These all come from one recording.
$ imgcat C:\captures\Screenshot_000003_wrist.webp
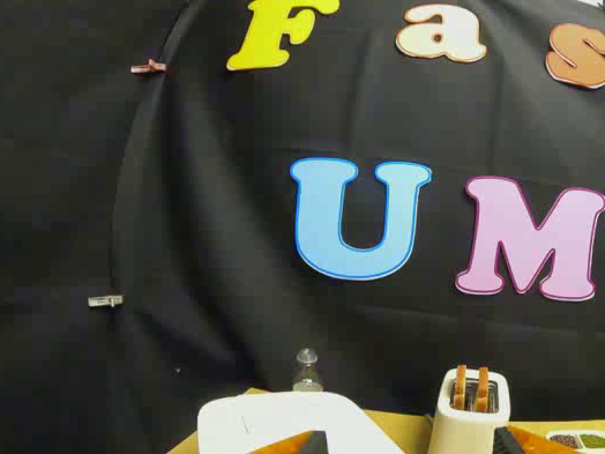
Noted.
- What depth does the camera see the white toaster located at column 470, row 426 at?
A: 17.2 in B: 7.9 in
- A
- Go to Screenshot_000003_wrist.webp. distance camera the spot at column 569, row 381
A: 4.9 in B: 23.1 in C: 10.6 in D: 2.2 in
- B
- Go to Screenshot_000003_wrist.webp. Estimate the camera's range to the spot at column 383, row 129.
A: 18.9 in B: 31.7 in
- B
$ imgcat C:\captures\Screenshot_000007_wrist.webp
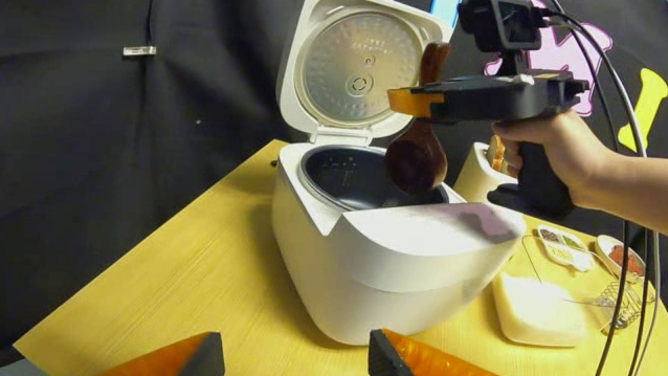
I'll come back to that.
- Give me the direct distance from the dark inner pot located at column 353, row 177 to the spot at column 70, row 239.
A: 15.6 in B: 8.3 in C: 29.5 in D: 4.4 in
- C
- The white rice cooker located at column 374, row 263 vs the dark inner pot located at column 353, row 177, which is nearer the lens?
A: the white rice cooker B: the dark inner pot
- A
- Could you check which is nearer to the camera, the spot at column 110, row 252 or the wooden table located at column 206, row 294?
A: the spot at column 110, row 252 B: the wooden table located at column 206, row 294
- B
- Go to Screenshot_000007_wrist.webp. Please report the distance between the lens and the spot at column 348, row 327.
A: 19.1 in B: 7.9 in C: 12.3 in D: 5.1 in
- C
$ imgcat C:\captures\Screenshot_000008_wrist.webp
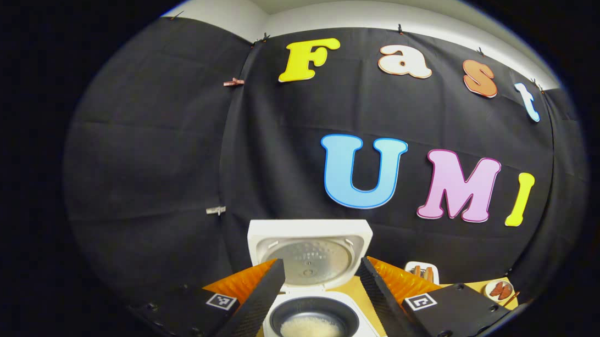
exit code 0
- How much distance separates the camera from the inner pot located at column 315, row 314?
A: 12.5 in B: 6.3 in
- A
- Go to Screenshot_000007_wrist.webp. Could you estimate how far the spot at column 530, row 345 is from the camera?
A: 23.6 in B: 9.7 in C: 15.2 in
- C
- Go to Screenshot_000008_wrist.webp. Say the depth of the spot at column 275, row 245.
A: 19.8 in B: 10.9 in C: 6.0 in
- B
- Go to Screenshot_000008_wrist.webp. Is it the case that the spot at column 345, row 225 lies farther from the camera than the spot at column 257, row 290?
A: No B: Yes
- B
